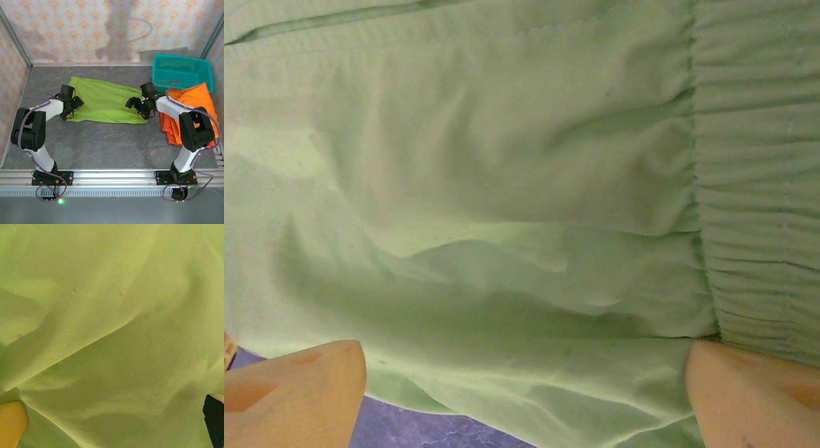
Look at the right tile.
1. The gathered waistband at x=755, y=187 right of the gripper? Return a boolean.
true
